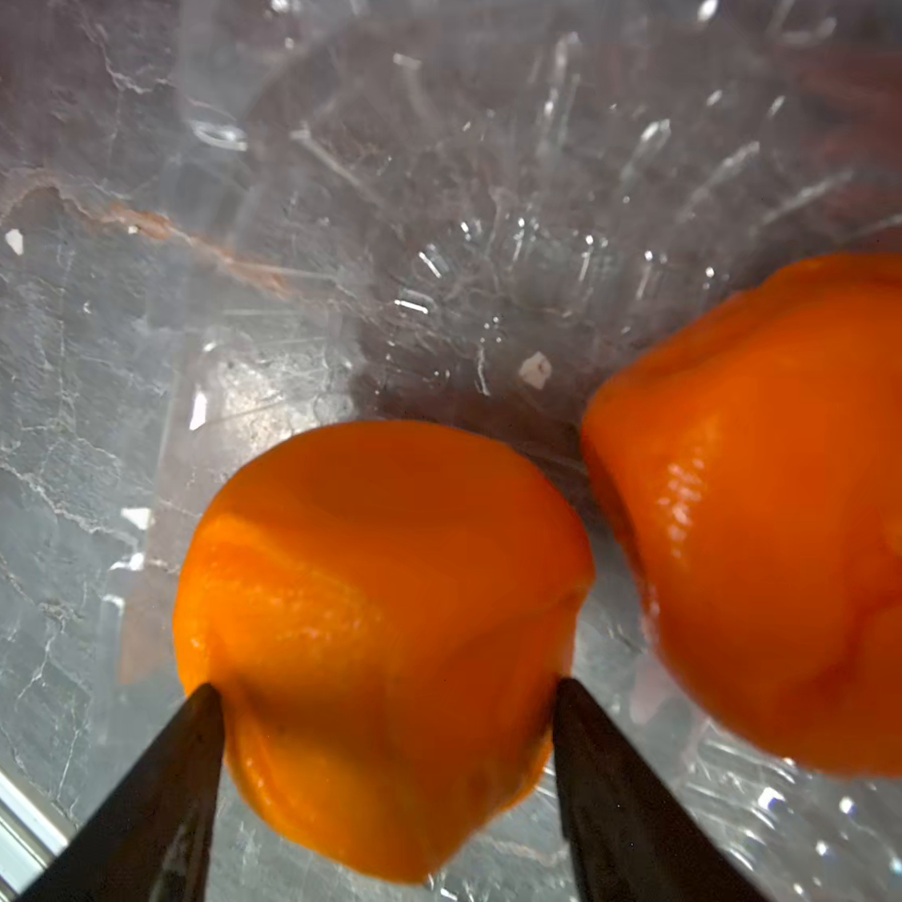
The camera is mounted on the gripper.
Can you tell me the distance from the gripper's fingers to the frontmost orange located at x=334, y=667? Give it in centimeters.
2.6
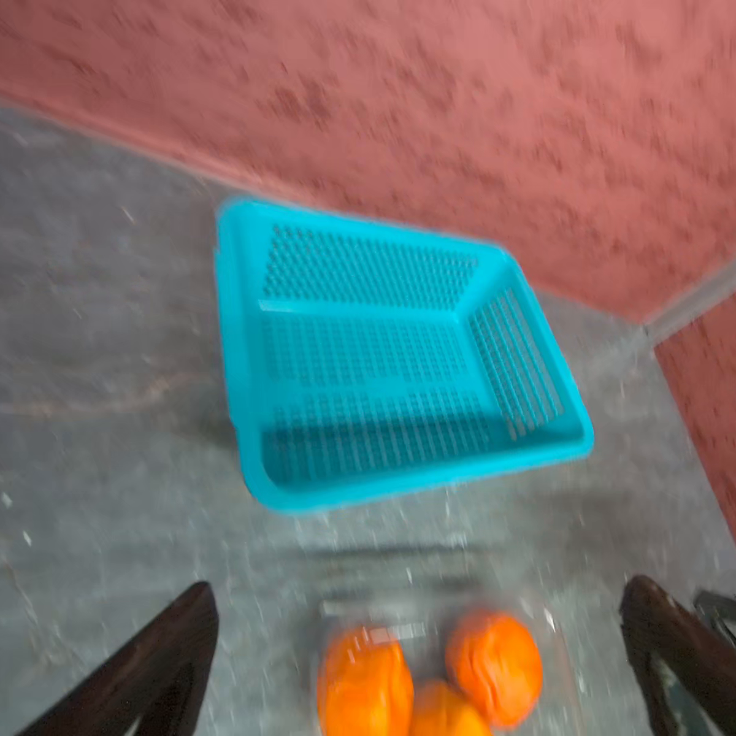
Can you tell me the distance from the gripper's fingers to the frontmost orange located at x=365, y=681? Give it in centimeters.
23.0
